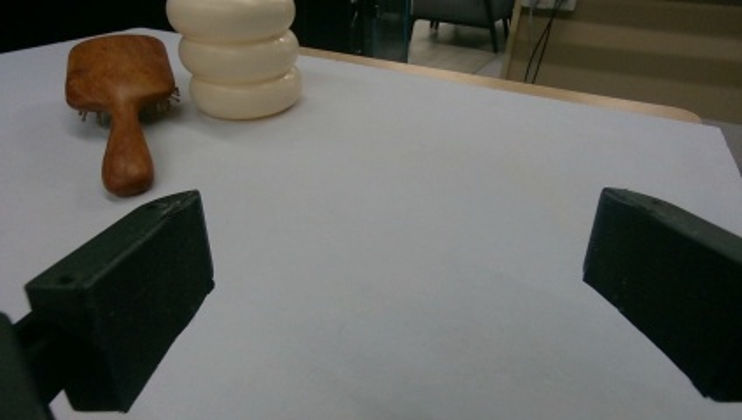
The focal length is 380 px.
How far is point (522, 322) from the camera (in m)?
0.167
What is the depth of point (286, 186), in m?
0.255
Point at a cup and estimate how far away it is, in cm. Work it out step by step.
Pixel: (240, 56)
Opposite edges: (181, 60), (296, 60)
Size in pixels = 296 − 181 = 115 px
Actual size ≈ 9.6 cm
Depth = focal length × actual size / size in pixels = 380 × 9.6 / 115 = 31.7 cm
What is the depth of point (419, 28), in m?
3.865
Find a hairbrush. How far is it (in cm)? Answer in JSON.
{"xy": [118, 97], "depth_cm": 30.0}
